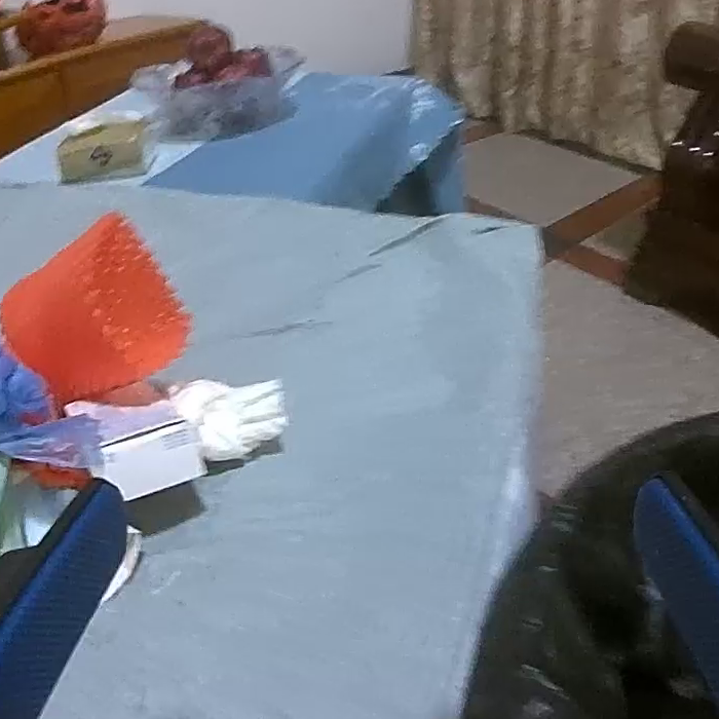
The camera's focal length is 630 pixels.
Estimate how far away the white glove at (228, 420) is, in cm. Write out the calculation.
Physical span: about 4.4 cm
Opposite edges: (224, 383), (234, 460)
Span in pixels = sqrt((234 - 224)^2 + (460 - 383)^2) = 78 px
Distance from the camera = focal length * physical span / span in pixels = 630 * 4.4 / 78 = 35.5 cm
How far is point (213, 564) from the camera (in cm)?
29.1
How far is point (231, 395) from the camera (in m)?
0.343
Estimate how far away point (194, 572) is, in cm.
28.6
